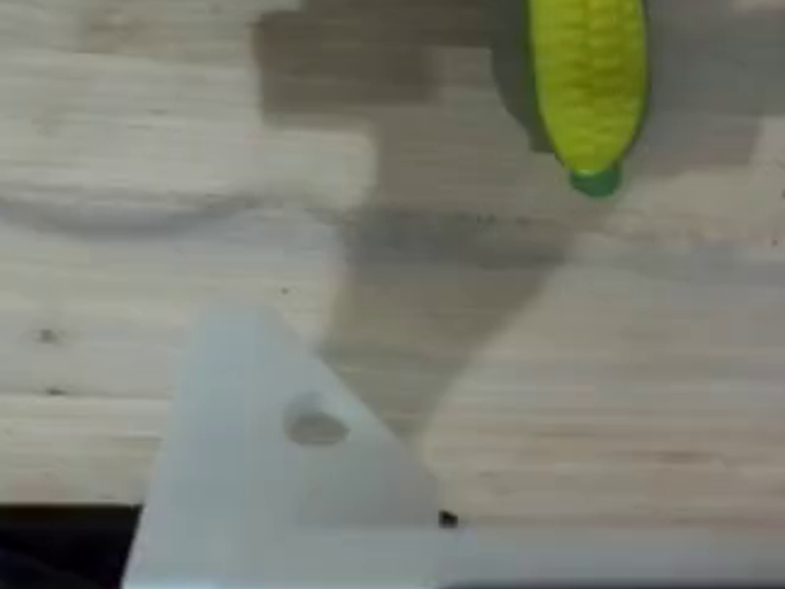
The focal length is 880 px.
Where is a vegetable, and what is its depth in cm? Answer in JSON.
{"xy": [587, 20], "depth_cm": 23.8}
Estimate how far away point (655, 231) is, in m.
0.307
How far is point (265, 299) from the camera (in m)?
0.302
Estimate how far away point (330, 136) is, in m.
0.280
